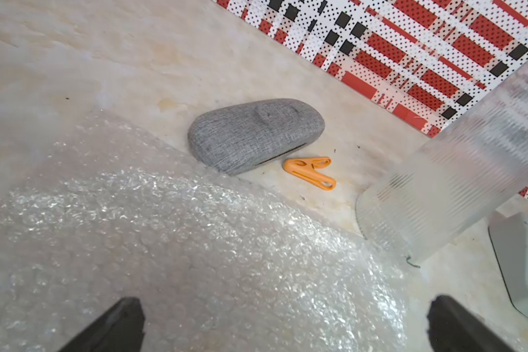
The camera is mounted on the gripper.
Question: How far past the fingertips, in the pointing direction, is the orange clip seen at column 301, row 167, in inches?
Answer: 8.1 inches

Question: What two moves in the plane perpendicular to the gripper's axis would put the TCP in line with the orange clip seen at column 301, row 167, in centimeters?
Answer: 2.1 centimeters right; 7.4 centimeters down

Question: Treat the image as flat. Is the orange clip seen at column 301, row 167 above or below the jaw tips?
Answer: above

